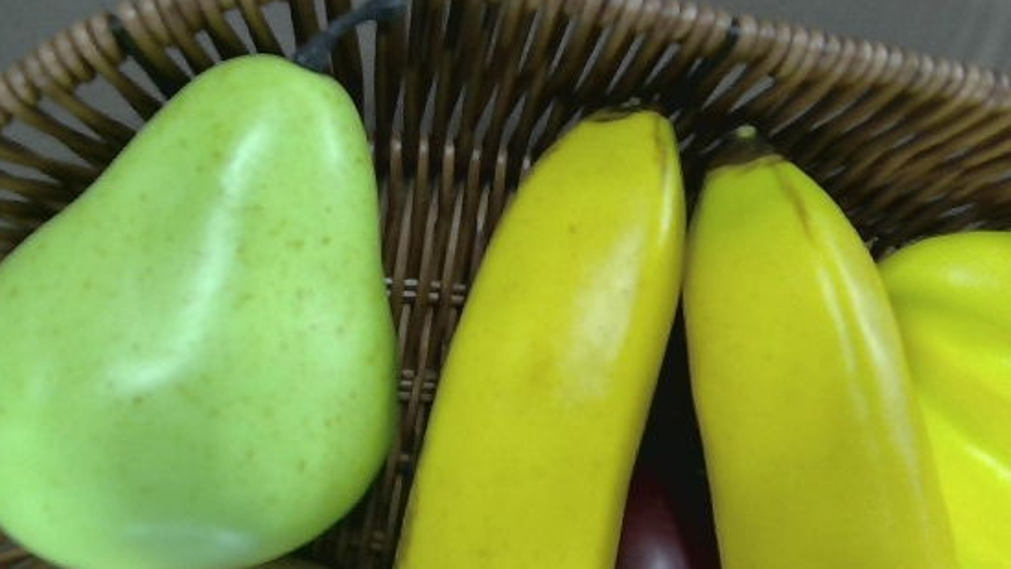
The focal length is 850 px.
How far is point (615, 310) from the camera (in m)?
0.127
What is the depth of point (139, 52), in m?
0.143
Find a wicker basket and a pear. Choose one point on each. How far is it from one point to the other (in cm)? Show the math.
Wicker basket: at (52, 92), depth ≈ 14.2 cm
Pear: at (174, 334), depth ≈ 12.6 cm
Gap across the image ≈ 4.6 cm
Depth gap = 14.2 − 12.6 = 1.6 cm
Distance = √(gap across the image² + depth gap²) = √(4.6² + 1.6²) = 4.9 cm
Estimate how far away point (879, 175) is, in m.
0.174
